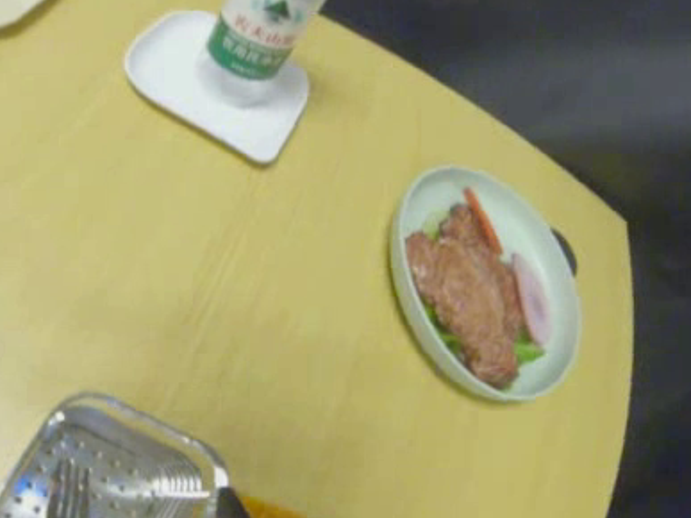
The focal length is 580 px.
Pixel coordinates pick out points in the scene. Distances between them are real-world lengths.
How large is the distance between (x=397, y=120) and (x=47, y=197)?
0.324m

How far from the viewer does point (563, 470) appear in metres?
0.450

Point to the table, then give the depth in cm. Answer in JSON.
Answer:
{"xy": [97, 218], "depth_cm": 34.0}

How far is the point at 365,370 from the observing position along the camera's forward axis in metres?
0.390

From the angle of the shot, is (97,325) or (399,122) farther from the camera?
(399,122)

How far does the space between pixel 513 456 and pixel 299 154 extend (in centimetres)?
31.4

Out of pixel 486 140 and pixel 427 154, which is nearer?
pixel 427 154

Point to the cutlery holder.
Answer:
(168, 468)

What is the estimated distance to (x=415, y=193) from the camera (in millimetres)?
457

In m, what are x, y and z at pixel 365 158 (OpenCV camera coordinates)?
(0.020, -0.093, 0.481)

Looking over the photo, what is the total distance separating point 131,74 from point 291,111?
0.431 feet

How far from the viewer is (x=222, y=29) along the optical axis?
1.263ft

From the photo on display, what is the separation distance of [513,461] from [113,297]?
1.089ft

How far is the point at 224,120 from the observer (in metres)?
0.424

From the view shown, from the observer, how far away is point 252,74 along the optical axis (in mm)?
408

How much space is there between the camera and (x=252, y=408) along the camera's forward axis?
13.34 inches

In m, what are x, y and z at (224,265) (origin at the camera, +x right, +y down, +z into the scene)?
(-0.078, 0.005, 0.371)

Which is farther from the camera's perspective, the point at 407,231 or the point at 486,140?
the point at 486,140

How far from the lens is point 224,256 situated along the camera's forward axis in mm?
374
